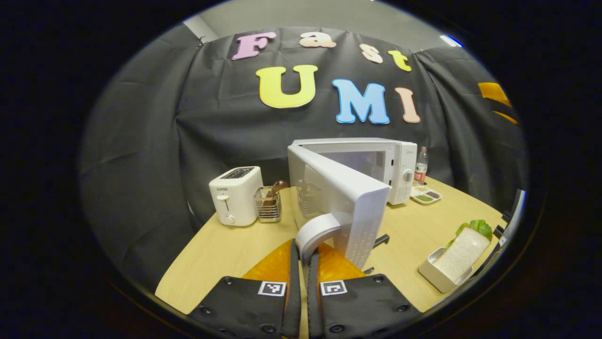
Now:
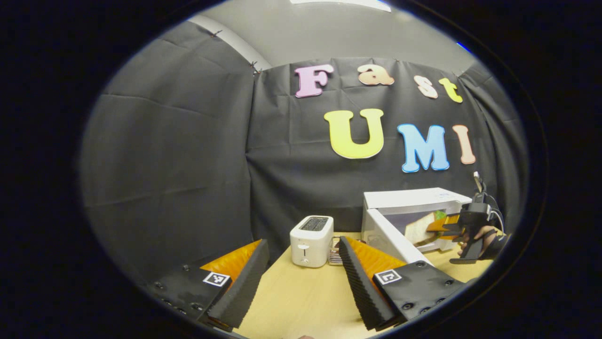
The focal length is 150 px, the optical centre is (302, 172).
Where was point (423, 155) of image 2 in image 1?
[360, 107]
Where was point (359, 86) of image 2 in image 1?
[297, 48]
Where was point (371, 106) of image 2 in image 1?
[307, 63]
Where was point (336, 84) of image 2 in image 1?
[275, 47]
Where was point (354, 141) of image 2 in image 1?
[284, 92]
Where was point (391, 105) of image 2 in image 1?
[329, 64]
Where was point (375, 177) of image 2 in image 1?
[307, 128]
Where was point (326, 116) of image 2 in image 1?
[258, 72]
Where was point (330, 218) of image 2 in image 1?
[256, 167]
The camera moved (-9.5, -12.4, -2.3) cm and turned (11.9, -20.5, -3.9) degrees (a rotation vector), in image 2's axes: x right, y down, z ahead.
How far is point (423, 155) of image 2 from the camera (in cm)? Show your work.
Match in image 1: (360, 107)
Lens distortion: too large to triangulate
Depth by eye ≈ 67.1 cm
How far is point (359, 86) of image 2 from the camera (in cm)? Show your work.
Match in image 1: (297, 48)
Lens distortion: too large to triangulate
Depth by eye ≈ 80.2 cm
